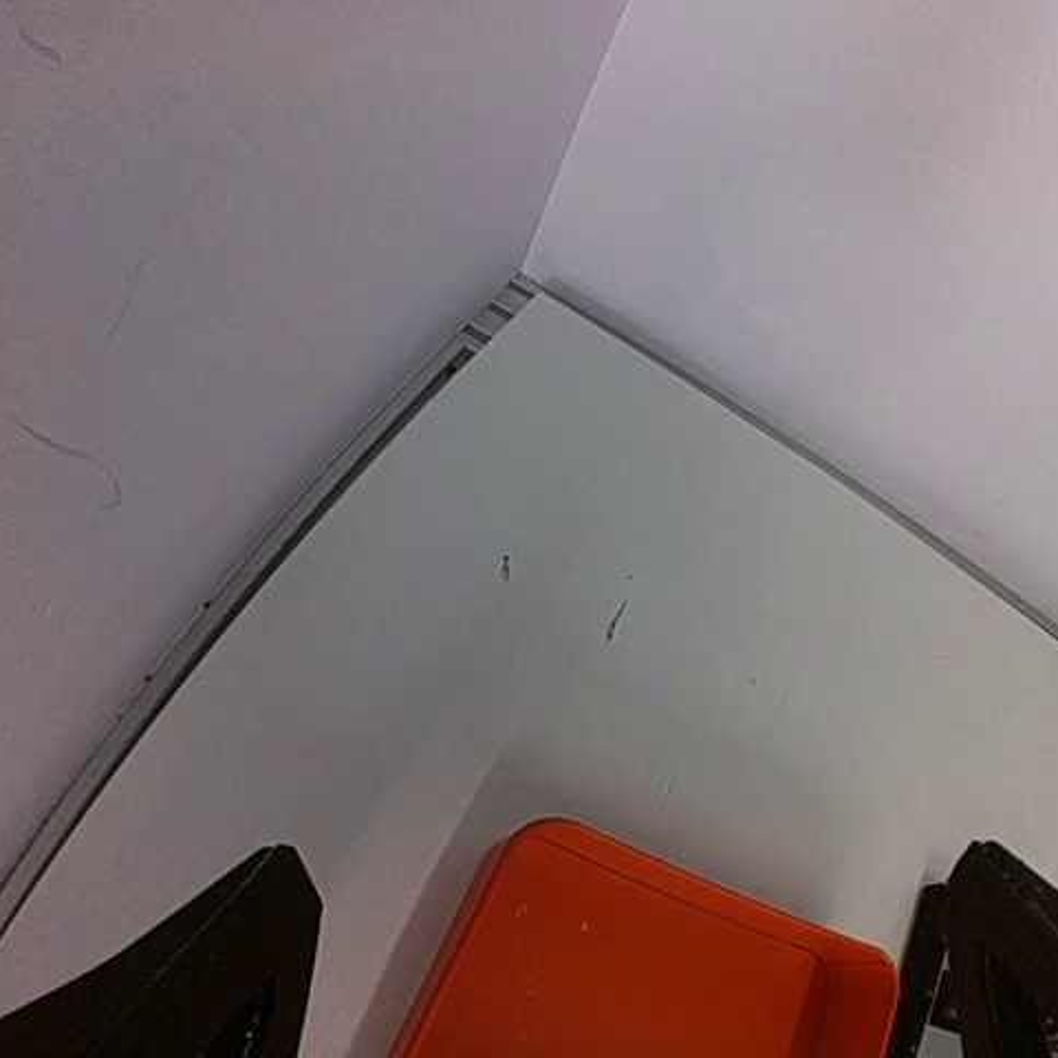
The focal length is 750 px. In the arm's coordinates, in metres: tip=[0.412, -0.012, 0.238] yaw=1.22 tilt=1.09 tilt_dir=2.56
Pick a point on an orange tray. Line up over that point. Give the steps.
Orange tray: at (589, 948)
Going straight down, the gripper lands at: (407, 939)
Offset right in the picture ≈ 0.079 m
Offset up in the picture ≈ 0.002 m
Picture right, in the arm's axes = (cos(yaw), sin(yaw)) = (cos(1.22), sin(1.22)) = (0.344, 0.939)
Picture up, in the arm's axes = (-sin(yaw), cos(yaw)) = (-0.939, 0.344)
Move = offset right × picture right + offset up × picture up = 0.079 × (0.344, 0.939) + 0.002 × (-0.939, 0.344) = (0.025, 0.075) m
Target = tip + move = (0.412, -0.012) + (0.025, 0.075) = (0.437, 0.063) m
Length of the move = √(0.025² + 0.075²) = 0.079 m
Lined up before moving (within 0.02 m)? 0.079 ≥ 0.02, so no
